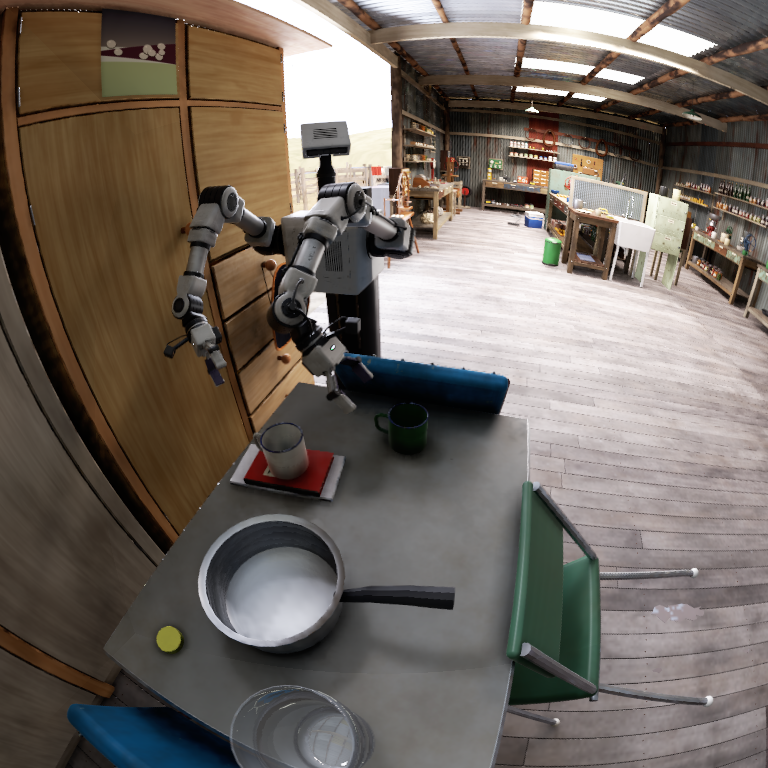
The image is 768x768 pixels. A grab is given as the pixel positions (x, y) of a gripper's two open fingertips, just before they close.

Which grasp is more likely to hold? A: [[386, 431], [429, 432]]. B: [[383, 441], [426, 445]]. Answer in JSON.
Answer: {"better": "A", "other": "slips"}

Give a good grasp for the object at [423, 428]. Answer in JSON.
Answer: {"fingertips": [[385, 431], [428, 435]]}

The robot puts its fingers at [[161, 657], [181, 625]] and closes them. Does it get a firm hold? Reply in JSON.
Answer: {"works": true}

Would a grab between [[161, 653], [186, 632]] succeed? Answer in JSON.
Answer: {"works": true}

